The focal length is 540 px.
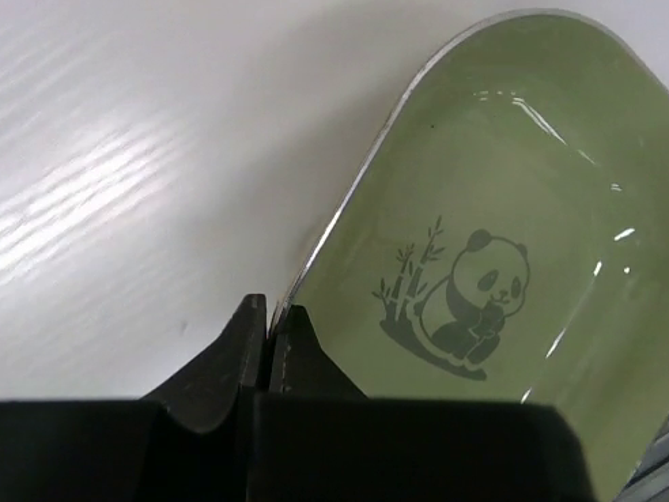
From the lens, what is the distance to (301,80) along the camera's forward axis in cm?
16.6

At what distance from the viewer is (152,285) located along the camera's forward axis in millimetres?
170

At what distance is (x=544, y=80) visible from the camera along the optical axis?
0.18 metres

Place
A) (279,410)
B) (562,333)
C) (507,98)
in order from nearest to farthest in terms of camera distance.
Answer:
(279,410) → (507,98) → (562,333)

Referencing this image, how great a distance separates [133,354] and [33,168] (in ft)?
0.22

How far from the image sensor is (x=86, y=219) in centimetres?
16.2

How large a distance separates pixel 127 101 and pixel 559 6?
0.14 metres

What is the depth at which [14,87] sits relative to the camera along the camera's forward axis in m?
0.15

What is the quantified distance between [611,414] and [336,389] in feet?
0.51

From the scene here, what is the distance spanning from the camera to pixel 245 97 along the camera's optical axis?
6.43 inches

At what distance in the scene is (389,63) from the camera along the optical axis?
0.557ft

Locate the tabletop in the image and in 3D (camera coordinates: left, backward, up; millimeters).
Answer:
[67, 125], at (80, -155, 38)

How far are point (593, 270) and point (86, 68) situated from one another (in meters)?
0.18

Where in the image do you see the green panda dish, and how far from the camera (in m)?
(516, 275), 0.189 m

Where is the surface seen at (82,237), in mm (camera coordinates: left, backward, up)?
(79, -163, 4)

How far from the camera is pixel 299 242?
176 mm

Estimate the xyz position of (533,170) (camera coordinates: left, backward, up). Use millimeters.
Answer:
(-67, -184, 27)

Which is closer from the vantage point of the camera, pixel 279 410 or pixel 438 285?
pixel 279 410

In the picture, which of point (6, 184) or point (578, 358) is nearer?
point (6, 184)
